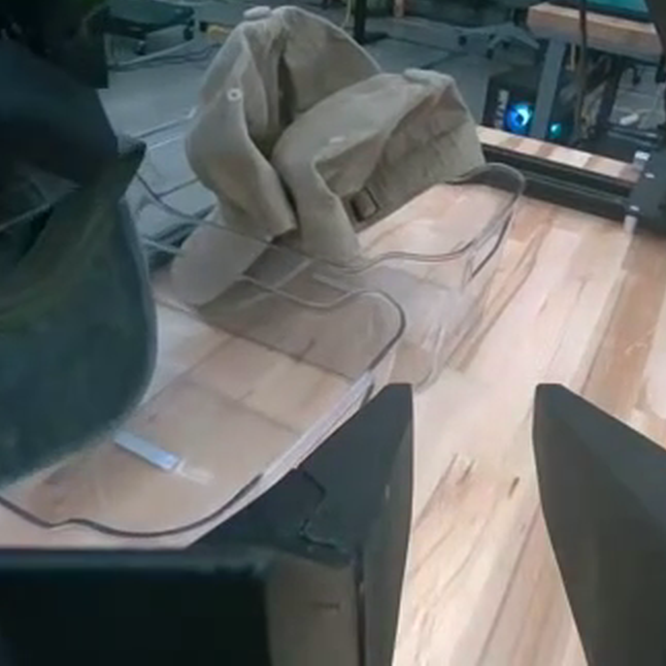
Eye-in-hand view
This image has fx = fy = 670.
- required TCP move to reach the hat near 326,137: left by 6.1 centimeters / up by 1.5 centimeters / forward by 28.4 centimeters
